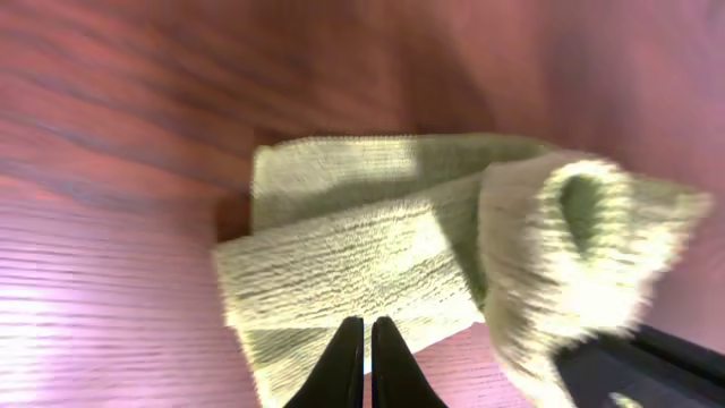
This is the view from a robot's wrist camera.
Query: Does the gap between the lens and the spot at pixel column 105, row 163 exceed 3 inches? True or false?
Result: True.
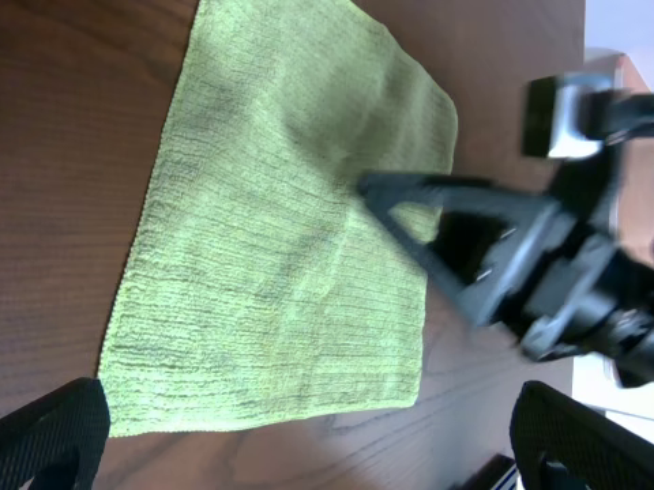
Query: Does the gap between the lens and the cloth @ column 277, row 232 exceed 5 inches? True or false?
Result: True.
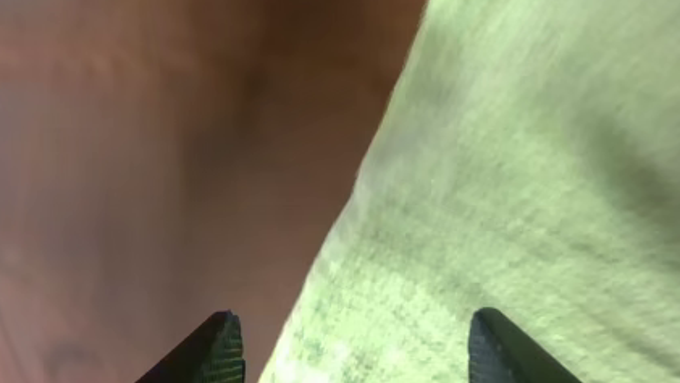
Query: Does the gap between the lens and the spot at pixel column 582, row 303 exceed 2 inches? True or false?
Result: True.
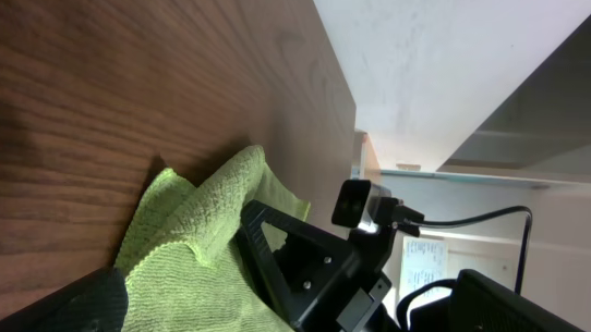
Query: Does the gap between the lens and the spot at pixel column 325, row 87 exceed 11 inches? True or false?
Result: True.
